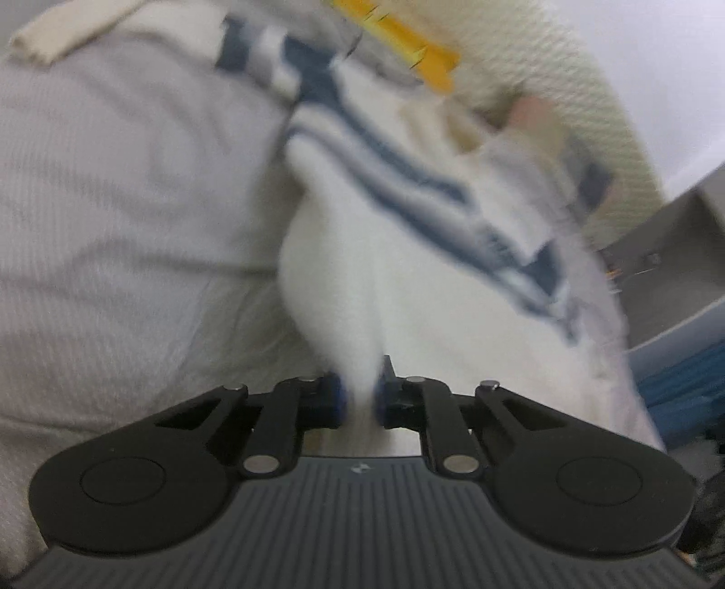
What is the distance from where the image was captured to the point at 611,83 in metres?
0.853

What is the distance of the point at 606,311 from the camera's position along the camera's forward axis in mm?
929

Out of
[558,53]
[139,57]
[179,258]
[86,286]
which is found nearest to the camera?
[86,286]

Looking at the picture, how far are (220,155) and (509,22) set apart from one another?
3.662ft

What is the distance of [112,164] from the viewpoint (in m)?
0.188

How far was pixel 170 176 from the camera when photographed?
0.717 feet

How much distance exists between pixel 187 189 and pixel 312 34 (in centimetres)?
48.8

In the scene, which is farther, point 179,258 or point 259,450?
point 179,258

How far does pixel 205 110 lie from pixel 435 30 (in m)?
0.969

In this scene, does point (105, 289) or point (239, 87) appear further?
point (239, 87)

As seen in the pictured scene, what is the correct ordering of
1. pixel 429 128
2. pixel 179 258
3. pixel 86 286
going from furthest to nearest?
1. pixel 429 128
2. pixel 179 258
3. pixel 86 286

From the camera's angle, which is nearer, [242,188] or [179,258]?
[179,258]

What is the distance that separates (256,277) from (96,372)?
12.8 centimetres

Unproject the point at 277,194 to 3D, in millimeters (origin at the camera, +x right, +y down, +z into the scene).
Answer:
(-72, -79, 278)

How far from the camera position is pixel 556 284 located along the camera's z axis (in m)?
0.599

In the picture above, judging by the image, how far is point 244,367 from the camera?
20.4cm

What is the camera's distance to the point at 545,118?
0.922 meters

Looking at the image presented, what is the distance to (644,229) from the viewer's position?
1.338 meters

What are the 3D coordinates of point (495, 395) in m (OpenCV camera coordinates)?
(0.039, 0.032, 0.092)

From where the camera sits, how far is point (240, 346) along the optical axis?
8.22 inches

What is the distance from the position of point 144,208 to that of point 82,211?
4.7 cm

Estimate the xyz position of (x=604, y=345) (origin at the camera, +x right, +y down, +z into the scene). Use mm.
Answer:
(706, 170, 799)

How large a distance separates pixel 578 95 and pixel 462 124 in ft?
2.654
